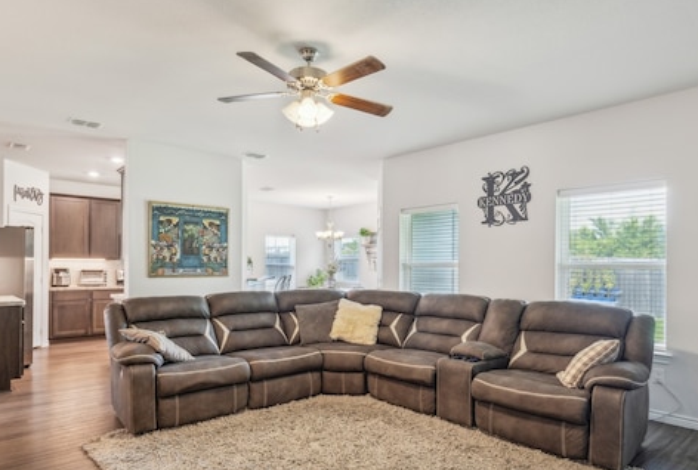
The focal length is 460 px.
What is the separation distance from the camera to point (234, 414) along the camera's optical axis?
12.1 ft

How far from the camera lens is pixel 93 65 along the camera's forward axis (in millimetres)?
3301

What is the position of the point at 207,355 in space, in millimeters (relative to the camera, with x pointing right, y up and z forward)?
(-1275, -1088, 4052)

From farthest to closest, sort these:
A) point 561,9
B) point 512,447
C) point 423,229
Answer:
point 423,229 > point 512,447 > point 561,9

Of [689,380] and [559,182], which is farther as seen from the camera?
[559,182]

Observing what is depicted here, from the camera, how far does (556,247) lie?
4.71m

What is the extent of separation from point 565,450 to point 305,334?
8.46ft

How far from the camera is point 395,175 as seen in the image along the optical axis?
245 inches

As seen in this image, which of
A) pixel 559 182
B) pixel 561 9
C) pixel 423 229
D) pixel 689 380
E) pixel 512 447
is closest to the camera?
pixel 561 9

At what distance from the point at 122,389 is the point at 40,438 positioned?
0.64 metres

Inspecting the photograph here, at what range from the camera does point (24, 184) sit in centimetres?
633

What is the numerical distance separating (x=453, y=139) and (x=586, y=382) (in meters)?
3.12

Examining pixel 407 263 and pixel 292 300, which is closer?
pixel 292 300

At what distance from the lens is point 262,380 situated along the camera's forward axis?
154 inches

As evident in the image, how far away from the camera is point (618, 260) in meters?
4.36

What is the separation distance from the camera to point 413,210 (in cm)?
600

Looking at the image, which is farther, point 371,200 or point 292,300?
point 371,200

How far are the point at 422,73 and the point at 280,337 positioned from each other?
110 inches

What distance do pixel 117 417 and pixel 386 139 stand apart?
390 centimetres

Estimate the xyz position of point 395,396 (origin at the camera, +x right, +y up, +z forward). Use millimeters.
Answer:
(407, -1437, 4067)

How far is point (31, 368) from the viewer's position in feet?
17.4

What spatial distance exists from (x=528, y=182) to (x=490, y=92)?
131 centimetres

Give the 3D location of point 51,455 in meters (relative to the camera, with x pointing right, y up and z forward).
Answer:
(-1.98, -1.47, 2.89)
